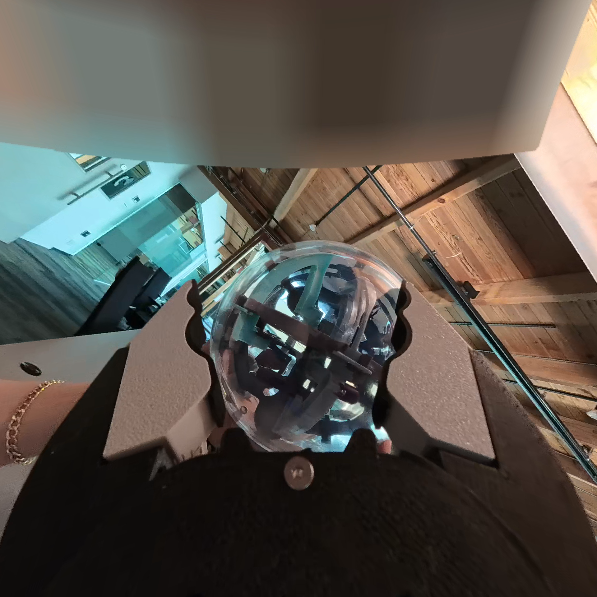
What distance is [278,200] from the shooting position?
4937mm

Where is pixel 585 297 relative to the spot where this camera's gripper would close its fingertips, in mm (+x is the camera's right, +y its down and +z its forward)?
(2311, 8, 1867)

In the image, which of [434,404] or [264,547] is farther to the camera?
[434,404]

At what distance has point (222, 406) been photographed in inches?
3.07

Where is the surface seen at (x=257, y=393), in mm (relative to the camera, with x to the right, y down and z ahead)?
(-23, 54, 142)

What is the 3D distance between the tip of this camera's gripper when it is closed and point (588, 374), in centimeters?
404.5

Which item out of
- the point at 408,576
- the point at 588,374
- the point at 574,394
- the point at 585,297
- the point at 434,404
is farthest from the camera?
the point at 574,394

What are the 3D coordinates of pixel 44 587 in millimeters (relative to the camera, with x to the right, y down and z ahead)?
(-40, 46, 40)

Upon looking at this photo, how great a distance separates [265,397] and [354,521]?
102 mm

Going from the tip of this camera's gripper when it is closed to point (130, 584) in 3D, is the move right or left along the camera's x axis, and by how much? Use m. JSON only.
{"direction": "left", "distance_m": 0.025}

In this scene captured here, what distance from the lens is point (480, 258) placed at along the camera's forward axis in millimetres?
2753

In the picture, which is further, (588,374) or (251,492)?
(588,374)

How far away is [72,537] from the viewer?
0.145ft

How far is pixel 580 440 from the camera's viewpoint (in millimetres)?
3286

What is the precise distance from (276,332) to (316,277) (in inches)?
1.62

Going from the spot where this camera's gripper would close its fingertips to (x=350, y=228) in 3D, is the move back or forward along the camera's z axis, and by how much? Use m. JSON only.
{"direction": "forward", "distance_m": 3.854}

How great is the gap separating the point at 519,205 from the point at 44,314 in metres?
4.338

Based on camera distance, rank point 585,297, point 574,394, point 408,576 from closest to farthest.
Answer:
point 408,576
point 585,297
point 574,394

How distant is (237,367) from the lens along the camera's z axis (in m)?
0.146

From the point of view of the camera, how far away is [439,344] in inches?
3.36

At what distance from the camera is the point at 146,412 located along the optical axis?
6.4 centimetres

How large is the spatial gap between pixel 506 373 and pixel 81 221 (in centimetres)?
687.4

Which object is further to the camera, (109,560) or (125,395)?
(125,395)

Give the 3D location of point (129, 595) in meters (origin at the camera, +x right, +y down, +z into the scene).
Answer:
(-0.025, 0.043, 0.036)

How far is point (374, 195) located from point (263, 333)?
3.475 meters

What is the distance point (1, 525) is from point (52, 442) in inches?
15.53

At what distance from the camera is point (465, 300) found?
8.937 ft
